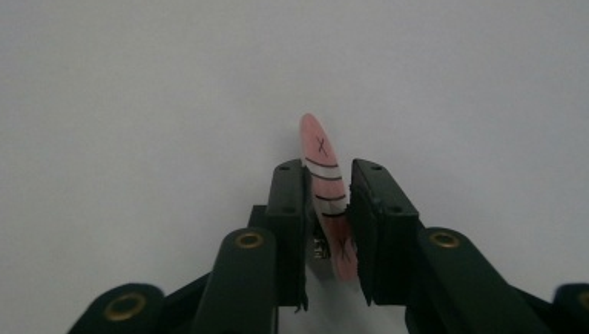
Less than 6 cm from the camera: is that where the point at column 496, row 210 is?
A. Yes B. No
B. No
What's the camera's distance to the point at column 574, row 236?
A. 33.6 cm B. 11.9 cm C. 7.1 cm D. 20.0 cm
B. 11.9 cm
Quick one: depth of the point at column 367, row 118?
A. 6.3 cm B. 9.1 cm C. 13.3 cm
C. 13.3 cm
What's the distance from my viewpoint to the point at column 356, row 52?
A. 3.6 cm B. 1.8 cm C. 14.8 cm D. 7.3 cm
C. 14.8 cm
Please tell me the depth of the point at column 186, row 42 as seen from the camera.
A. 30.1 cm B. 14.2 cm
B. 14.2 cm
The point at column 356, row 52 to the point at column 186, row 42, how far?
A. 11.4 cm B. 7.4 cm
B. 7.4 cm
